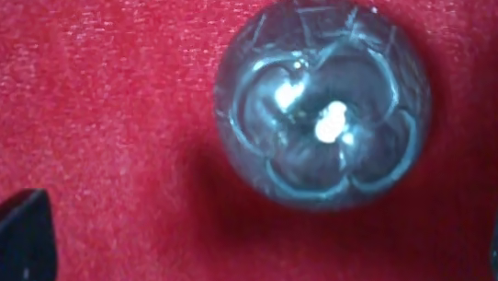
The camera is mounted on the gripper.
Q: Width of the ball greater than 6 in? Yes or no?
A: No
